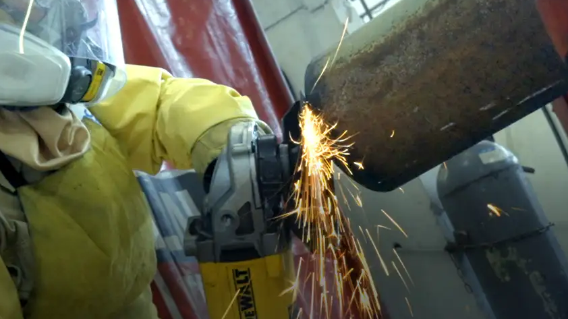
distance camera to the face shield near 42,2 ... 4.0 feet
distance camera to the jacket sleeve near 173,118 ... 4.2 feet
